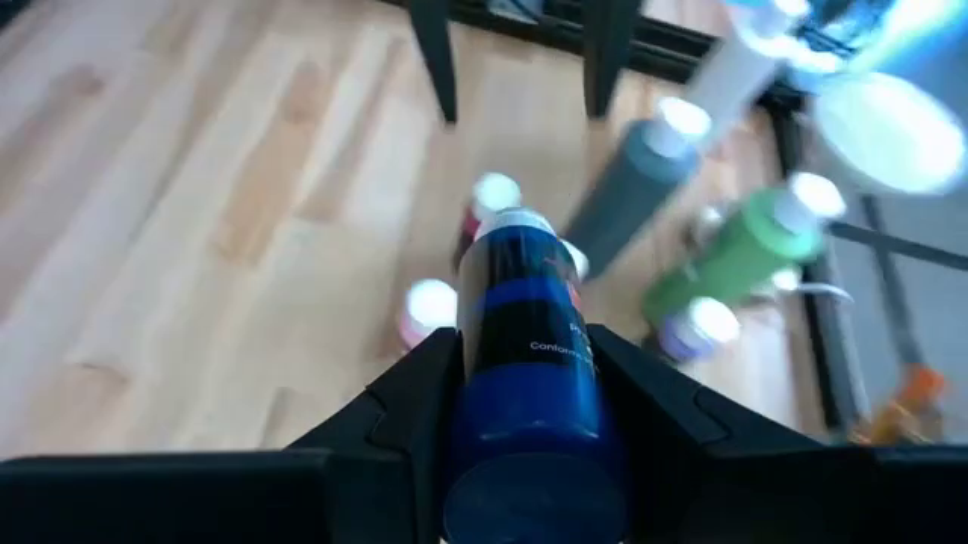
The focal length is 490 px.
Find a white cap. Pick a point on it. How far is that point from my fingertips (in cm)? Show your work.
Where the fingertips would meet: at (528, 351), depth ≈ 10.9 cm
White cap: at (676, 129), depth ≈ 27.4 cm
Ahead = object depth − fingertip depth = 27.4 − 10.9 = 16.5 cm
Right of the fingertips ≈ 9.9 cm
Down from the fingertips ≈ -9.6 cm
Total distance = √(ahead² + right² + down²) = √(16.5² + 9.9² + (-9.6)²) = 21.5 cm
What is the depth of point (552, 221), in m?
0.43
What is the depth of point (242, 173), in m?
0.39
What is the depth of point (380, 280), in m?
0.37
